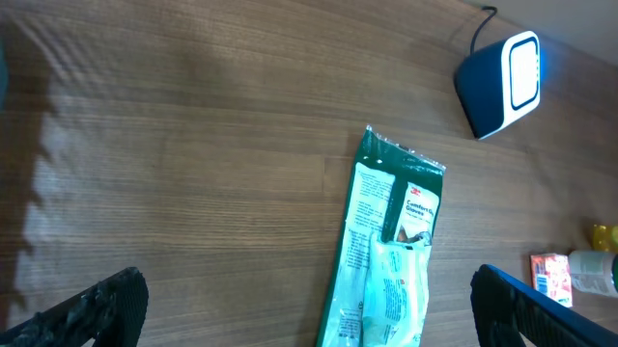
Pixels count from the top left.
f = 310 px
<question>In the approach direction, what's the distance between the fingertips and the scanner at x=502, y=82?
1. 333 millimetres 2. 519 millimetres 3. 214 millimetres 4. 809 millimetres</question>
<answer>1</answer>
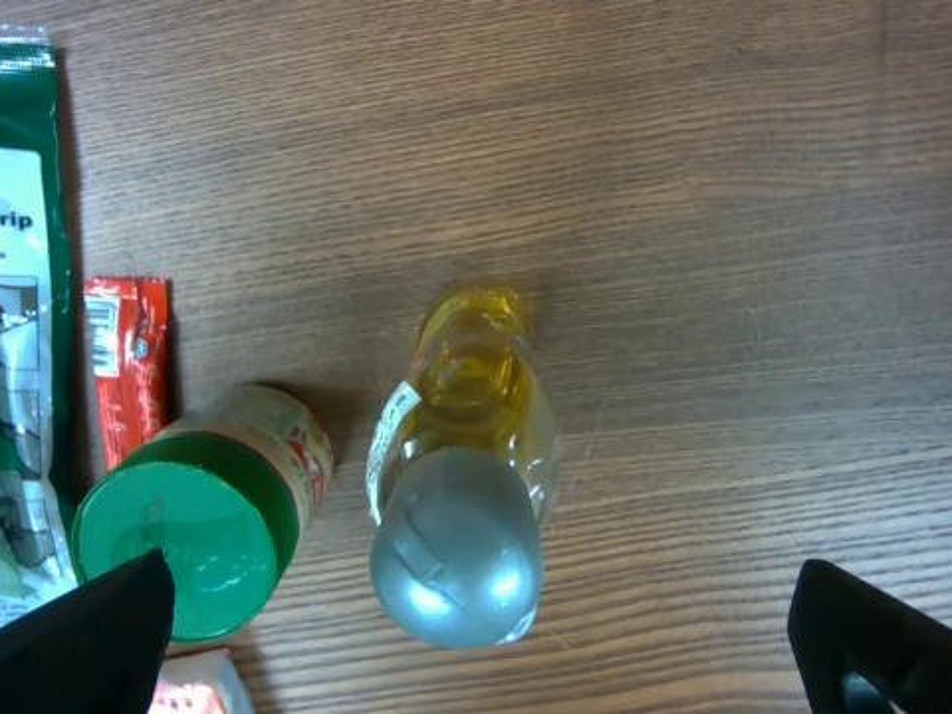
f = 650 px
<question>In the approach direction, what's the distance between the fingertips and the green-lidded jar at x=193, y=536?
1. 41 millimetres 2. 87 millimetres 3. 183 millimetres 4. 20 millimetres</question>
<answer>2</answer>
